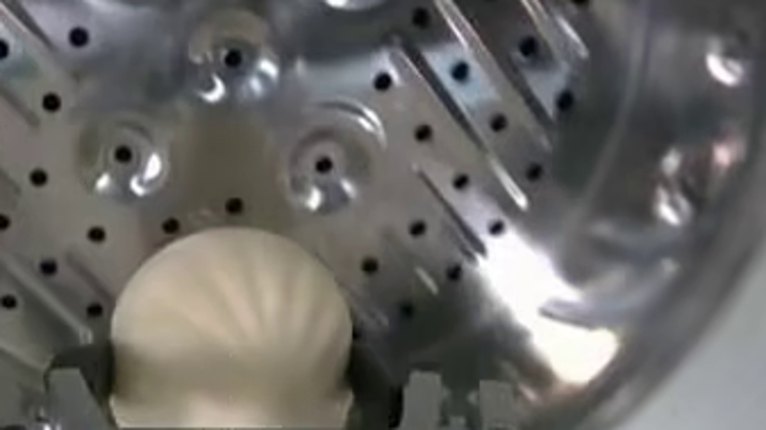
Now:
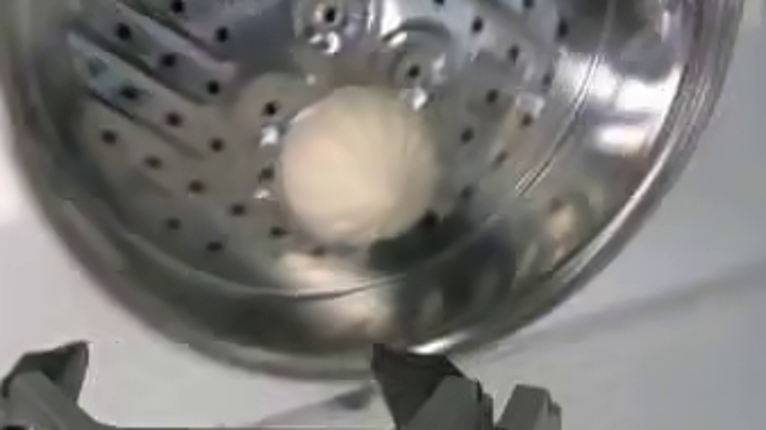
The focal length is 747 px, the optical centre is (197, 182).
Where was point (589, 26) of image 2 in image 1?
[570, 180]
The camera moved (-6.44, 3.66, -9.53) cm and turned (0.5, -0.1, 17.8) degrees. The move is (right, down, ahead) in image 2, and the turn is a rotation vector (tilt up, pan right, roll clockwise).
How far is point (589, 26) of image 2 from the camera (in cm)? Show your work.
Match in image 1: (570, 180)
Lens distortion: small
Without the rotation = (570, 180) rotated by (-0.5, 0.1, -17.8) degrees = (554, 72)
Parallax in y = 72 - 26 = 46 px
Pixels from centre = 72 - 182 = -110 px
Depth = (focal length · move down - pixels from centre · move ahead) / parallax = (747 · 3.66 - (-110) · (-9.53)) / 46 = (2734.02 - 1048.3) / 46 = 1685.72 / 46 = 36.6 cm
